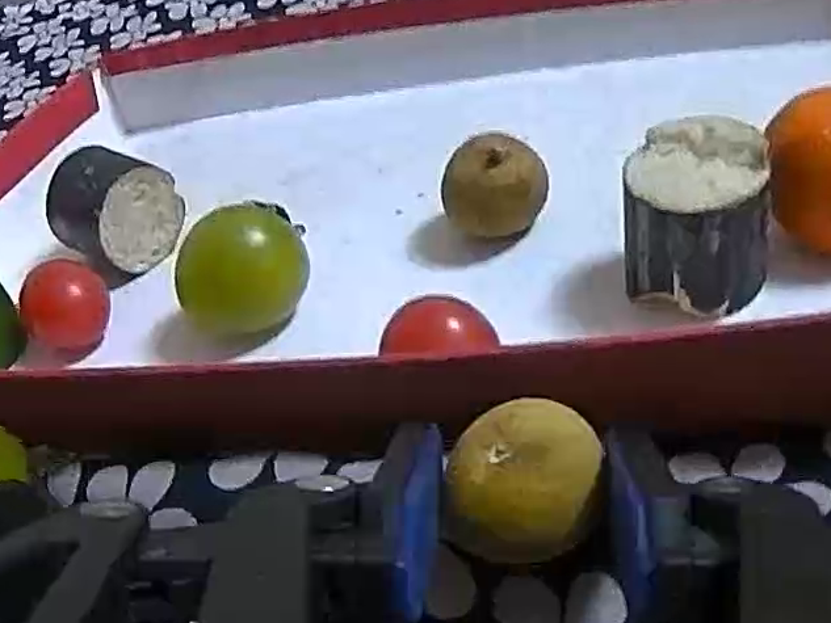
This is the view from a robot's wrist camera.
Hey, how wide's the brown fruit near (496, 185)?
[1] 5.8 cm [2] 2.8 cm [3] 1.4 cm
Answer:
2
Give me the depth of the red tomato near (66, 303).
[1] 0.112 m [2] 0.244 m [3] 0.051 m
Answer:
2
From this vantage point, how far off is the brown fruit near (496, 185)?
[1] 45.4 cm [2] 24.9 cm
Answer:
2
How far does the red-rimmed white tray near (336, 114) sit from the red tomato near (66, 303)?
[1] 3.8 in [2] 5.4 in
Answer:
2
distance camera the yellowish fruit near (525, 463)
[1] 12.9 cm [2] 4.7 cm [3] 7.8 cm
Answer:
1
